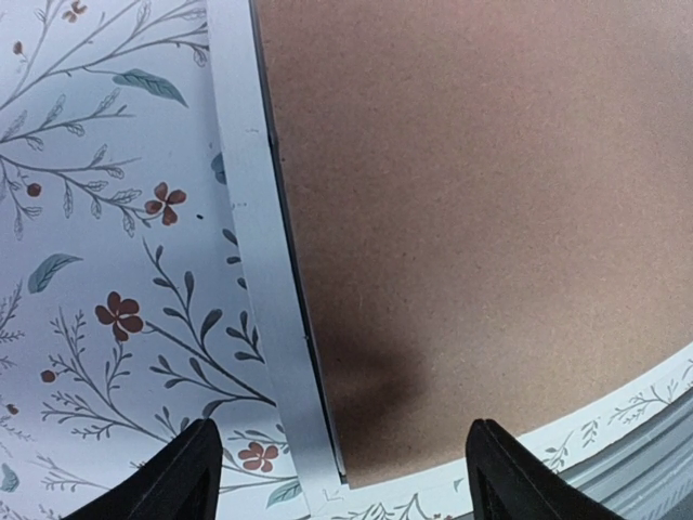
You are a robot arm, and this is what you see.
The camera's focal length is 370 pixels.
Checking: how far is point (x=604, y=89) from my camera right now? 0.124 m
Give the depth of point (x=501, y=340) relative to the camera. 0.121 m
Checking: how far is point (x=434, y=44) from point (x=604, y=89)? 0.084 m
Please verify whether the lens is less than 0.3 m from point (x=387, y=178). yes
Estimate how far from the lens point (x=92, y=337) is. 0.118 m
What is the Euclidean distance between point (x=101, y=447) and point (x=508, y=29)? 0.242 m
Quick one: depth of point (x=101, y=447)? 0.121 m
